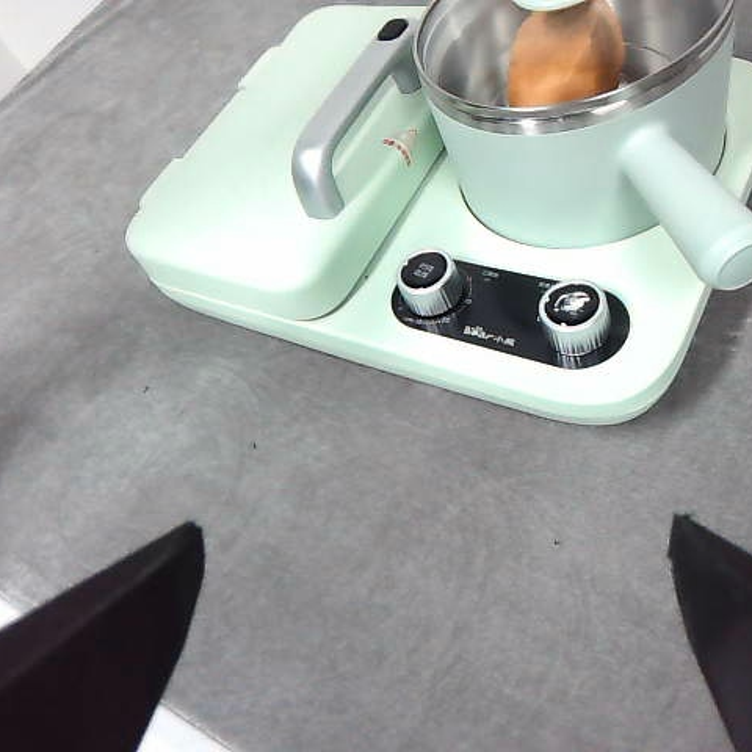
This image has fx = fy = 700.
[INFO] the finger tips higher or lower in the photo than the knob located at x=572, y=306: lower
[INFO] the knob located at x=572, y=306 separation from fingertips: 242 millimeters
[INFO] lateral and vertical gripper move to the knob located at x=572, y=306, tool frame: 68 millimeters right; 22 millimeters down
